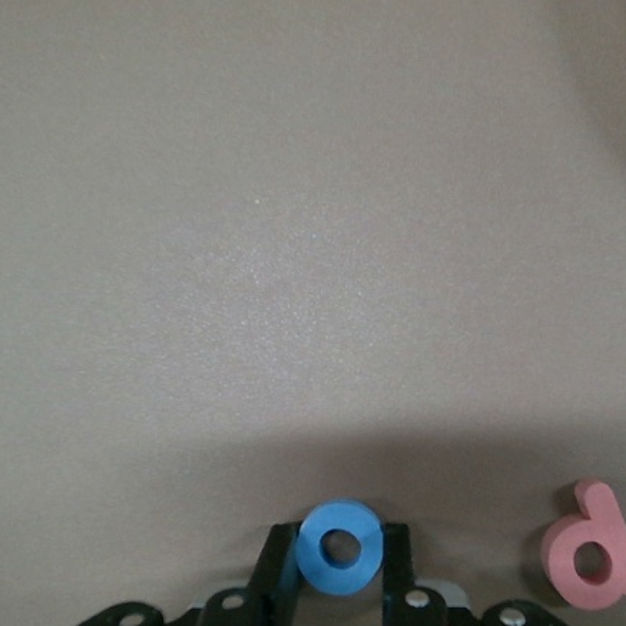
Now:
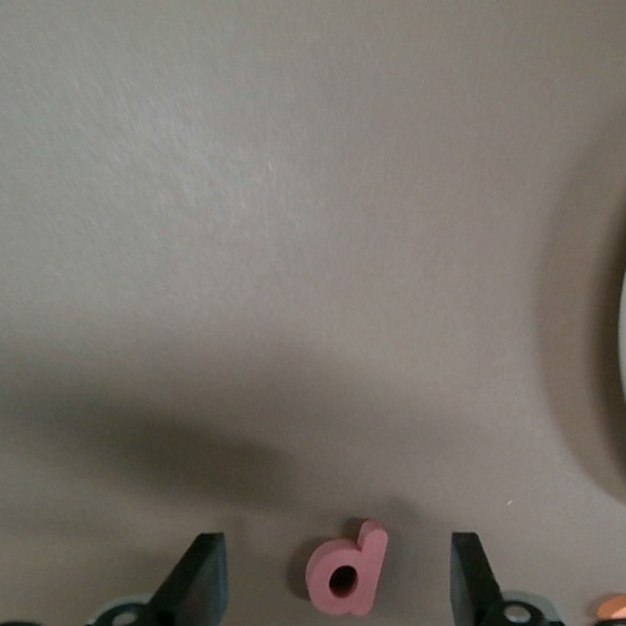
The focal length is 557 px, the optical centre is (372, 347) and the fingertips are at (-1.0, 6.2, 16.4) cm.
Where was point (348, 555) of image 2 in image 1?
[578, 529]
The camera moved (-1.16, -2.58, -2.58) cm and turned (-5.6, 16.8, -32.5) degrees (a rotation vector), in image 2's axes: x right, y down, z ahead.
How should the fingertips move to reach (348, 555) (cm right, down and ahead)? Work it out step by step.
Same point in image 1: (578, 529)
Lens distortion: small
With the camera's turn undone = (578, 529) rotated by (5.6, -16.8, 32.5) degrees = (306, 500)
Shift in y = 500 - 555 = -55 px
Pixels from centre = 500 - 347 = 153 px
Depth = (focal length * move down - pixels from centre * move ahead) / shift = (557 * (-2.58) - 153 * (-2.58)) / (-55) = (-1437.06 - (-394.74)) / (-55) = -1042.32 / (-55) = 19.0 cm
Right of the camera = (x - centre x) * depth / focal length = (348 - 372) * 19.0 / 557 = -0.8 cm
Down from the camera = (y - centre y) * depth / focal length = (555 - 347) * 19.0 / 557 = 7.1 cm
From the fingertips = (right, down, depth) - fingertips = (-0.8, 7.1, 19.0) - (-1.0, 6.2, 16.4) = (0.2, 0.9, 2.6) cm
Between the fingers? no
